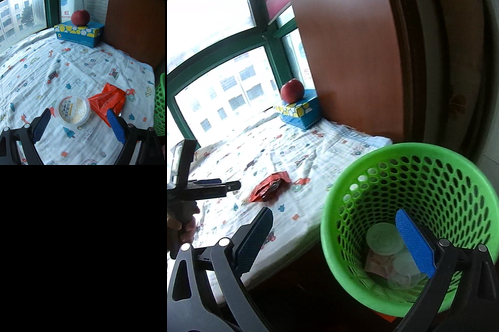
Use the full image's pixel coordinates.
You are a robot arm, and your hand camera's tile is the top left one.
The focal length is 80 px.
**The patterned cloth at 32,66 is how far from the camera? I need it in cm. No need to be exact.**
Roughly 26 cm from the viewpoint.

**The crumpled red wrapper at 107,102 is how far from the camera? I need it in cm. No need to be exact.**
Roughly 16 cm from the viewpoint.

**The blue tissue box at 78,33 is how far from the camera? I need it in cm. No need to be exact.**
Roughly 30 cm from the viewpoint.

